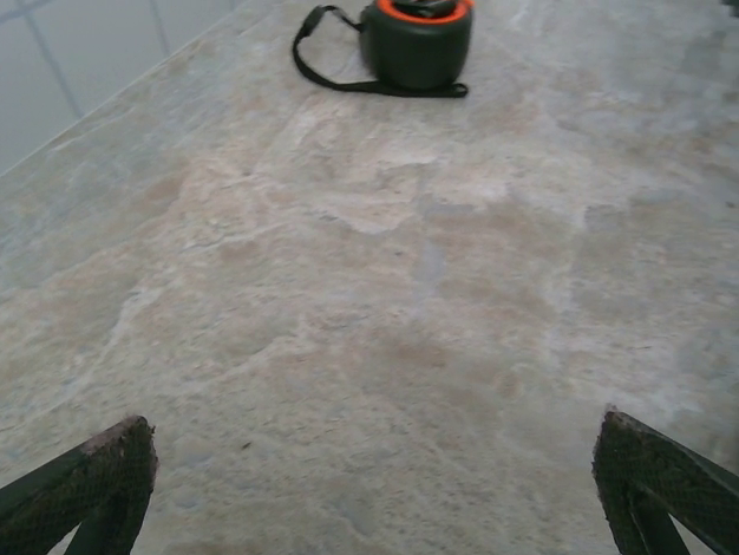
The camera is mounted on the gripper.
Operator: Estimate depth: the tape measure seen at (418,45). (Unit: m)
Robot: Its depth is about 0.223 metres.
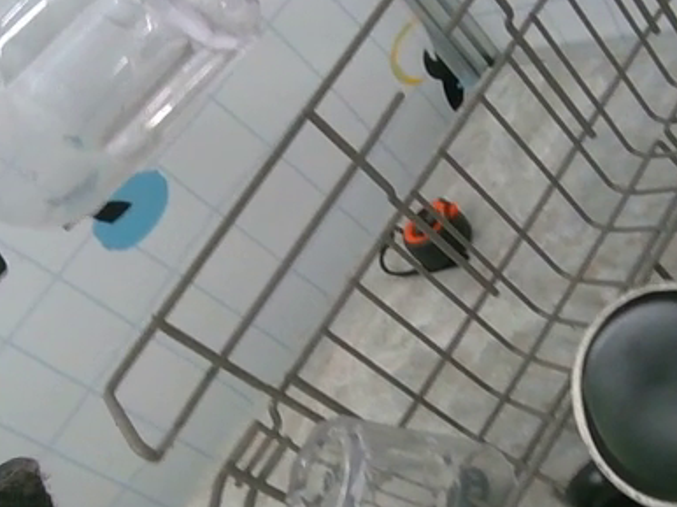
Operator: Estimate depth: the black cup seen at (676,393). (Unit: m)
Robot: Its depth is about 0.235 metres.
